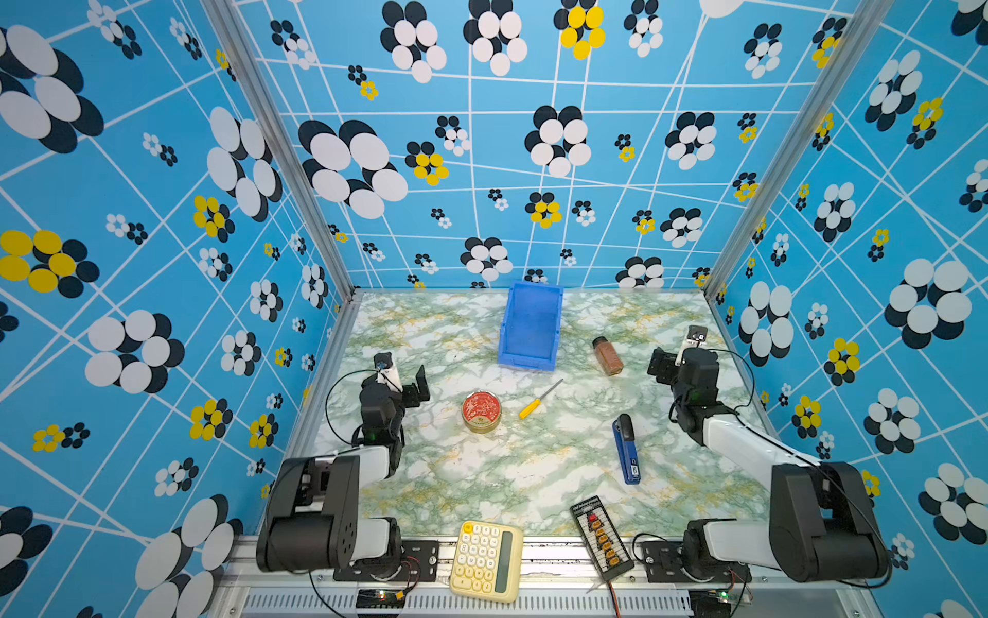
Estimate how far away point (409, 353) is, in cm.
108.0
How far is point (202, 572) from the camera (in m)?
0.699
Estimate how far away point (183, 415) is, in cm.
64.9
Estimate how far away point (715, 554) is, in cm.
62.2
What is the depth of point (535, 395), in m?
0.988
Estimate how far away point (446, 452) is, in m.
0.893
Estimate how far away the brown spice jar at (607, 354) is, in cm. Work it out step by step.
True span ≈ 12.0 cm
Opposite edges: (596, 336), (618, 373)
Apparent span = √((618 - 596)² + (373 - 336)²) = 43 px
Focal length ≈ 380 px
Depth = focal length · true span / apparent span = 380 · 12.0 / 43 = 106.0 cm
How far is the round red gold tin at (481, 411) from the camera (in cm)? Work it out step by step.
True span ≈ 10.2 cm
Opposite edges: (466, 426), (496, 396)
Apparent span = √((496 - 466)² + (426 - 396)²) = 42 px
Depth = focal length · true span / apparent span = 380 · 10.2 / 42 = 92.3 cm
